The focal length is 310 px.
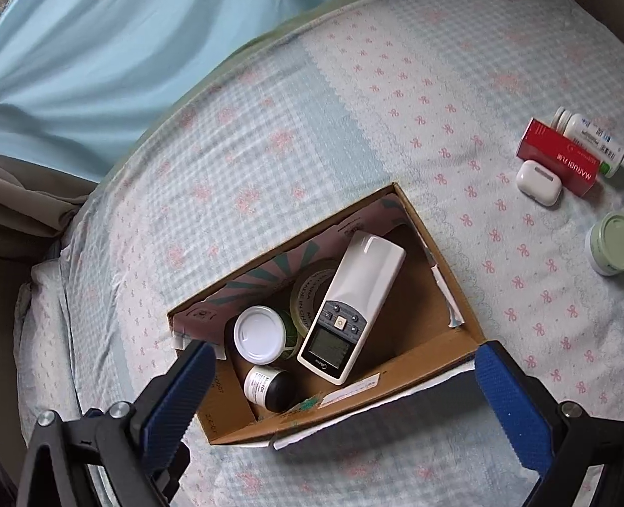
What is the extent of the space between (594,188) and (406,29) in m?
0.411

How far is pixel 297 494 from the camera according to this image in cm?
34.0

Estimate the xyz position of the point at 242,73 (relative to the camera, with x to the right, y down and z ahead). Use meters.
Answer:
(-0.158, -0.382, 0.566)

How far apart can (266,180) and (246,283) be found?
18.8 centimetres

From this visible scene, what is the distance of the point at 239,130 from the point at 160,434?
21.37 inches

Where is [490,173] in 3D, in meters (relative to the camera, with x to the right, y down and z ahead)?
(0.220, -0.101, 0.327)

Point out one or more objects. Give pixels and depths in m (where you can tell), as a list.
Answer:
- blue curtain [133, 31]
- red box [561, 157]: 0.253 m
- white remote [353, 303]: 0.304 m
- white earbud case [537, 180]: 0.285 m
- small black-and-white jar [268, 388]: 0.338 m
- cardboard box [443, 347]

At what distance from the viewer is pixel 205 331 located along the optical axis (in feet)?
1.321

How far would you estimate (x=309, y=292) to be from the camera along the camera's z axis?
1.189ft

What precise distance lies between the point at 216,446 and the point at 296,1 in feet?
3.557

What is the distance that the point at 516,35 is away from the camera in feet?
1.086

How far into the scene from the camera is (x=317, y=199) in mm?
423

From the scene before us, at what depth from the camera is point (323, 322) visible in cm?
31.6

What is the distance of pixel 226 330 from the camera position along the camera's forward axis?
0.423 meters

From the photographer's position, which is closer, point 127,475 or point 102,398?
point 127,475

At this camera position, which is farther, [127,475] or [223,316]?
[223,316]

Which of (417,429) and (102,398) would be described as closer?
(417,429)

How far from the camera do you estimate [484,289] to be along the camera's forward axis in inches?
12.13
